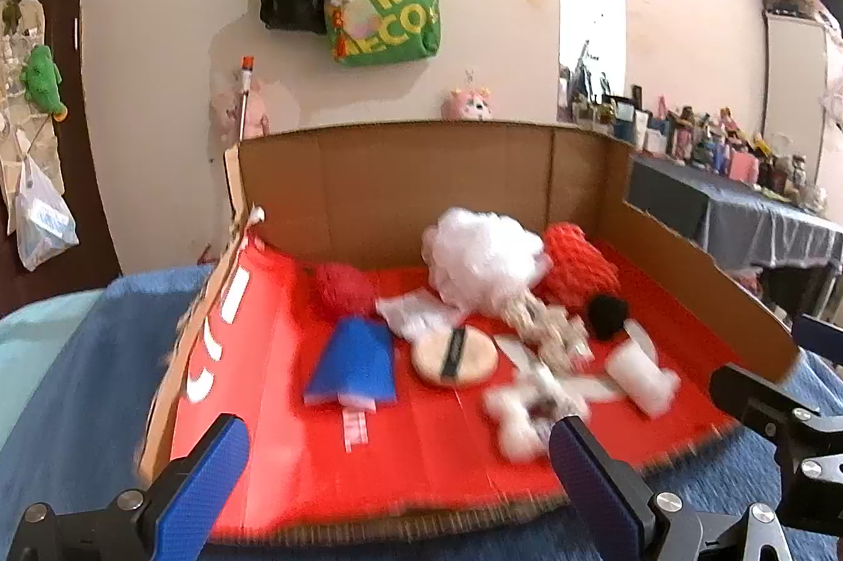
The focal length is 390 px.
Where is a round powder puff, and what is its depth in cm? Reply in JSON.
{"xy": [461, 356], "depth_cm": 23.5}
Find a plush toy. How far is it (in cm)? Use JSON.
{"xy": [467, 103], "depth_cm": 105.9}
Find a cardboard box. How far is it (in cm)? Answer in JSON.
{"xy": [356, 196], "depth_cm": 31.9}
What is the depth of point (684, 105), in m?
1.108
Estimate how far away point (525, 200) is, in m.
0.340
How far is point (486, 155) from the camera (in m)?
0.314
